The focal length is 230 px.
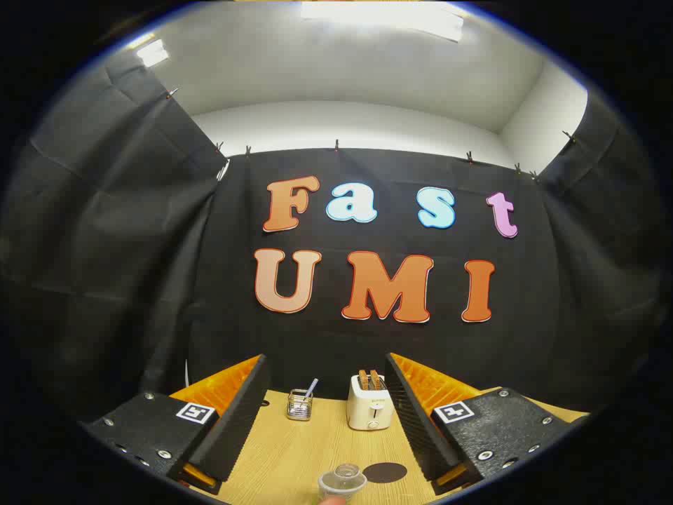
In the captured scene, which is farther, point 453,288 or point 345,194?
point 345,194

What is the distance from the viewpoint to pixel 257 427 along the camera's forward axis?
1.549 feet

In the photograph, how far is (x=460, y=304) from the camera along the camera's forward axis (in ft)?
2.76

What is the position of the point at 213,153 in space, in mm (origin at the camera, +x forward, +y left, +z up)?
(1074, 700, 662)

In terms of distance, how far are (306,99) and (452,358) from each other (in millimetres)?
3111

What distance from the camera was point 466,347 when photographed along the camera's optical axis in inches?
30.48

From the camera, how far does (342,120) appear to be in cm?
207.3

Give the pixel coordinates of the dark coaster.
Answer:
(385,473)

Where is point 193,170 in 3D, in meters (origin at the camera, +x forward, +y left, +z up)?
(0.936, 0.718, 0.487)

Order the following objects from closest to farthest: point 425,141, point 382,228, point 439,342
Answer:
point 439,342 → point 382,228 → point 425,141

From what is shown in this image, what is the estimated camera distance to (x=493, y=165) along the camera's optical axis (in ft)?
3.95

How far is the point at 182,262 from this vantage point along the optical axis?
33.95 inches

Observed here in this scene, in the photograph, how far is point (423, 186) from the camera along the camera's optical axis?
3.553ft

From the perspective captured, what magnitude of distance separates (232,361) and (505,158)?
3.33 m

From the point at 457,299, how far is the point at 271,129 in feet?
7.80

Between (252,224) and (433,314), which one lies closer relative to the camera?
(433,314)

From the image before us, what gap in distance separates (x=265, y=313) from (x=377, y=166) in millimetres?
1003

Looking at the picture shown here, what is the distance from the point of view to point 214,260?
0.95m
